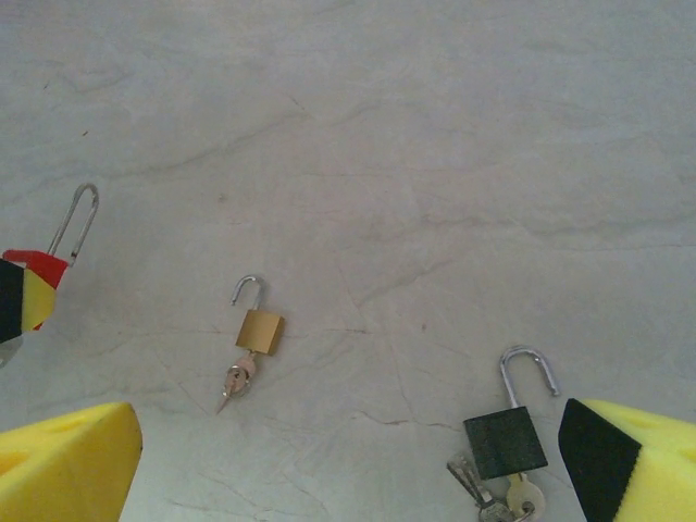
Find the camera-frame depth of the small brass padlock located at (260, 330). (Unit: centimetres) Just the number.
26.0

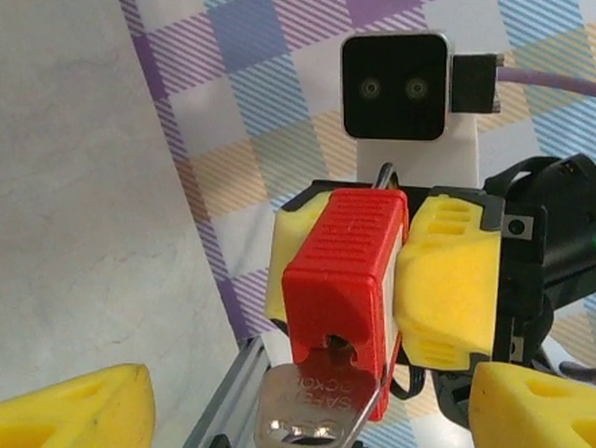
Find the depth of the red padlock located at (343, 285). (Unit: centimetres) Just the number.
10.7

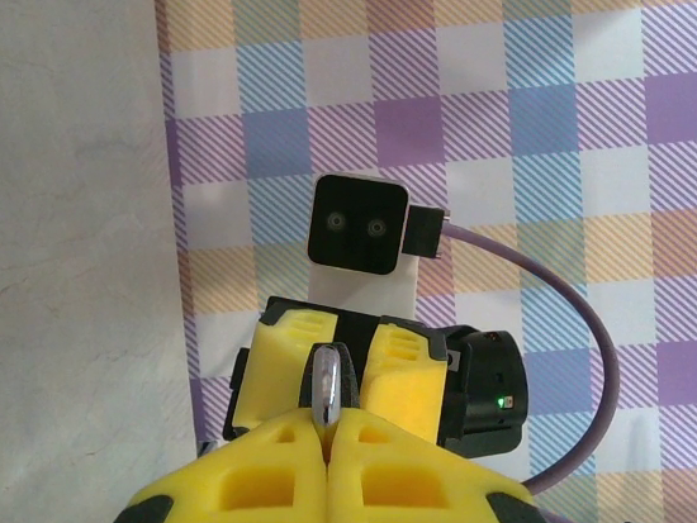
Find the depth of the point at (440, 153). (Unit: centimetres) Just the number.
66.4

